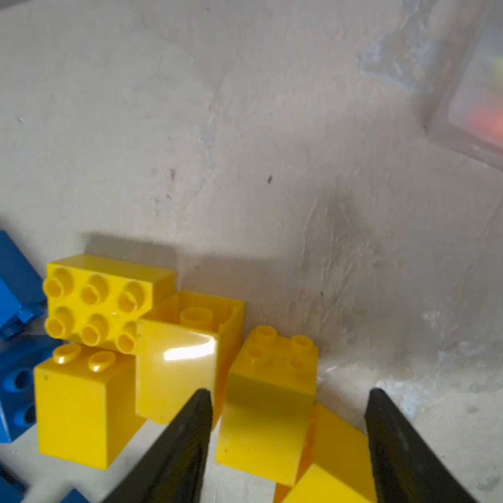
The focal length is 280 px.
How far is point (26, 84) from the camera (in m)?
0.127
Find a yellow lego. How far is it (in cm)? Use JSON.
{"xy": [89, 420], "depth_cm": 11.5}
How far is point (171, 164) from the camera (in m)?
0.124
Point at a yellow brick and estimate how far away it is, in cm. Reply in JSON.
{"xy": [102, 292], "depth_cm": 11.6}
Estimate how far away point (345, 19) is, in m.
0.105
